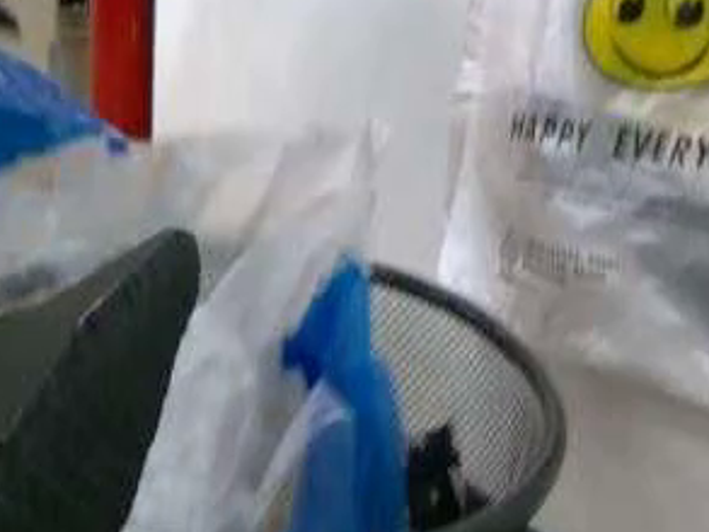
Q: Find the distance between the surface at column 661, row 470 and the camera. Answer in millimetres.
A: approx. 549 millimetres
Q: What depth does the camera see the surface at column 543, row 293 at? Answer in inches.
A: approx. 20.1 inches
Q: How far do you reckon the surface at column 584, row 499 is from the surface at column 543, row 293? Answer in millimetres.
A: approx. 165 millimetres
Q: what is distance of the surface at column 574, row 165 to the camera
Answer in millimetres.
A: approx. 493 millimetres
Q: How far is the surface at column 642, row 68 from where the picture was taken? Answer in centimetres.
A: approx. 45.7 centimetres
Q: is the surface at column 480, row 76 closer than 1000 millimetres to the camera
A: yep
